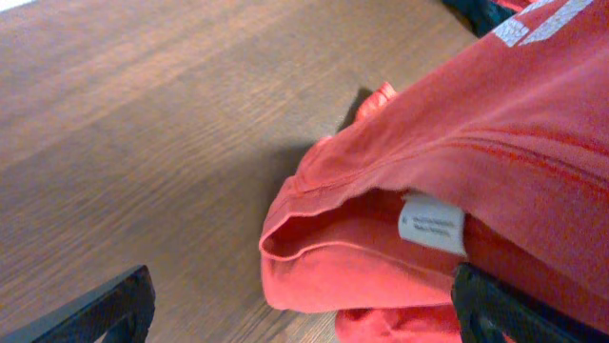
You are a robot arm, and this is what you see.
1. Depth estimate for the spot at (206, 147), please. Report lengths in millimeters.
317 millimeters
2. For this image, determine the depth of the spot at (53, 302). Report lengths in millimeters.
243 millimeters
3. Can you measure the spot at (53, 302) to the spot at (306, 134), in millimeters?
274 millimeters
